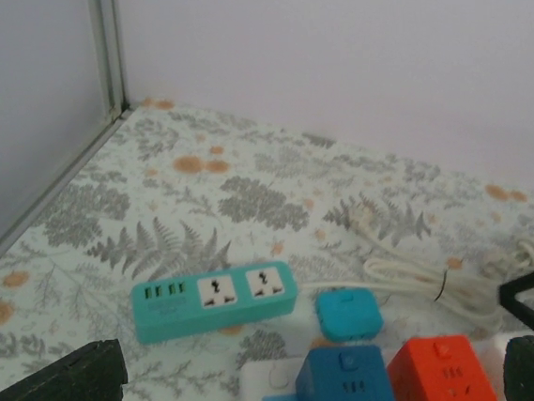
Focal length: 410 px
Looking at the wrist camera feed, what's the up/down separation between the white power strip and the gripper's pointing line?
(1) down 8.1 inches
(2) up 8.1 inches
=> 1
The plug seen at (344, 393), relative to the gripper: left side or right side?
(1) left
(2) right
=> 2
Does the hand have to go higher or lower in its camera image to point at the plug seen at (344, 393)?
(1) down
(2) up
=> 1
